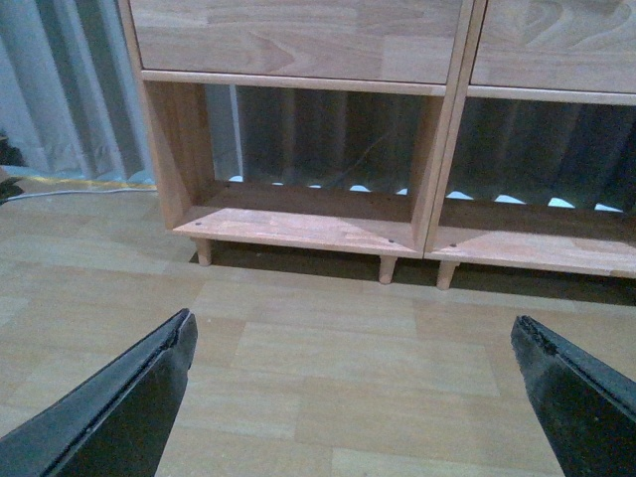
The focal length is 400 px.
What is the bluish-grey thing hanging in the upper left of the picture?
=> Curtain
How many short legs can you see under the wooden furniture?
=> You can see three short legs.
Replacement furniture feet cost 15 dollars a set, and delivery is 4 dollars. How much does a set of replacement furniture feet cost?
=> 15 dollars
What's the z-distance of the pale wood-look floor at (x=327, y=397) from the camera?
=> Approximately 686 millimeters.
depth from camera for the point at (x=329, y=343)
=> Approximately 793 millimeters.
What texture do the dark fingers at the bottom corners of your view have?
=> Ribbed
